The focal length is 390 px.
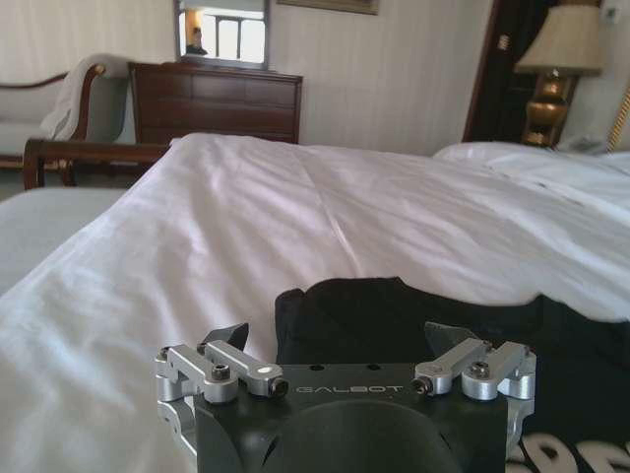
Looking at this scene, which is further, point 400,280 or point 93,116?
point 93,116

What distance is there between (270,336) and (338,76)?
127.37 inches

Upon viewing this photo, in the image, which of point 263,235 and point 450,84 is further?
point 450,84

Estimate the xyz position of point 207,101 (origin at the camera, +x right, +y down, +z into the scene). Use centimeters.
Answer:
(-76.9, -98.4, 270.2)

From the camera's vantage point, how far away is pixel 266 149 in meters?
1.204

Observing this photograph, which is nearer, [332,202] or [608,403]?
[608,403]

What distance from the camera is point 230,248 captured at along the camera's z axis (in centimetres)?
51.6

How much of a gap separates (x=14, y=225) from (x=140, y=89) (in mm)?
1984

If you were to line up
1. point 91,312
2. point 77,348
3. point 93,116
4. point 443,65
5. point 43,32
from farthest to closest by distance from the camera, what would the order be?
point 443,65 > point 43,32 > point 93,116 > point 91,312 > point 77,348

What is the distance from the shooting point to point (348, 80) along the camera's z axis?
10.687ft

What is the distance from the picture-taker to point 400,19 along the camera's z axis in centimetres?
313.5

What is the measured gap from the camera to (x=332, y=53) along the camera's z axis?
10.365ft

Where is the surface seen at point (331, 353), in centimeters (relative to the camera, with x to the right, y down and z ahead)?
(1.2, 9.7, 33.7)

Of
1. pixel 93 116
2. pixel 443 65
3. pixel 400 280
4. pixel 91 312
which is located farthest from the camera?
pixel 443 65

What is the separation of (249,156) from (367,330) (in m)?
0.830

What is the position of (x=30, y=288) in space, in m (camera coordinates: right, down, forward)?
(-0.300, 0.048, 0.401)

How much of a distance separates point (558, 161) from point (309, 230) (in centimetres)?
93.0

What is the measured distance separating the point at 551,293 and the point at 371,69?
10.329 feet

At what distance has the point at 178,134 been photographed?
9.057 ft

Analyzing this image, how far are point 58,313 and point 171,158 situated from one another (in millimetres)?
769

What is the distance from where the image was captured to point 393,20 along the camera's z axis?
10.271ft

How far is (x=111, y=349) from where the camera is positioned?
1.022 ft

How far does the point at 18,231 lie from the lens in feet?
3.031
